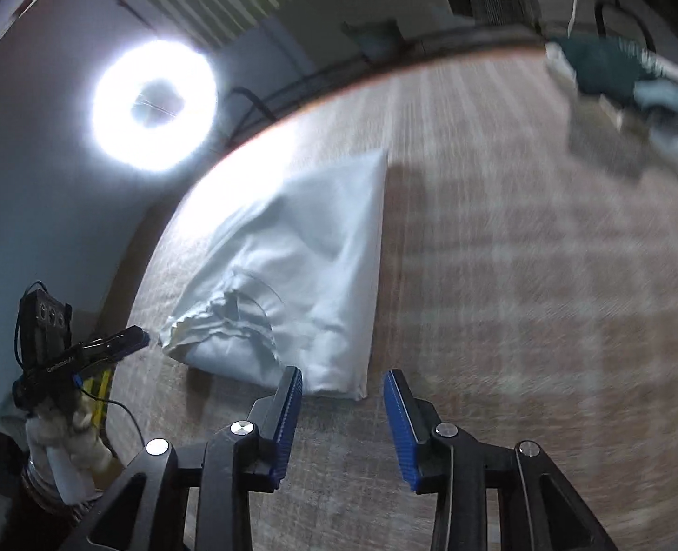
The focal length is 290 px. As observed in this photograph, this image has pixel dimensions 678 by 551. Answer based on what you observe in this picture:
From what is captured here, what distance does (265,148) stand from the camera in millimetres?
437

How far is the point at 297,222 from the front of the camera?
238 millimetres

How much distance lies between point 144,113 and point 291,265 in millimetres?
571

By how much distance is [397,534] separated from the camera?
0.099m

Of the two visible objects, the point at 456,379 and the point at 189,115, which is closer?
the point at 456,379

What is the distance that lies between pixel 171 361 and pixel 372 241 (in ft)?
0.899

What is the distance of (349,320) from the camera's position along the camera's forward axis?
6.39 inches

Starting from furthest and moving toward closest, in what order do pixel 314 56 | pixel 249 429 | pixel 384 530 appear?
pixel 314 56, pixel 384 530, pixel 249 429

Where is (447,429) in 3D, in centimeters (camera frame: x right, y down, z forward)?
(3.3, 4.6, 7.3)

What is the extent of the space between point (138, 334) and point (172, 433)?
4.95 inches

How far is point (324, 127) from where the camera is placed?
356 mm

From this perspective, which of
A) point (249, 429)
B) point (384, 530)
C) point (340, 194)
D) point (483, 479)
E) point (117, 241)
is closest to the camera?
point (483, 479)

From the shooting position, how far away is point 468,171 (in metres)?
0.196

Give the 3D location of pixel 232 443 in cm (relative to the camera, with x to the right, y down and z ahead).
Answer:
(-3.0, 4.6, 6.7)

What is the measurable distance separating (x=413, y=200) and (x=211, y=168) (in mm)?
544

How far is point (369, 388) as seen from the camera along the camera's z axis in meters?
0.153

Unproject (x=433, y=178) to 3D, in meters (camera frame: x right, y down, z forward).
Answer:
(0.074, -0.077, 0.209)

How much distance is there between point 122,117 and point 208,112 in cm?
20.6

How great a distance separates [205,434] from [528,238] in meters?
0.297

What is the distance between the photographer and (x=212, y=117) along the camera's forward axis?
1.863 ft

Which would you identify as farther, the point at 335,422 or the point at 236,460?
the point at 335,422

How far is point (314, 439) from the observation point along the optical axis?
0.151 metres

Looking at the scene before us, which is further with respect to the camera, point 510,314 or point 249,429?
point 510,314
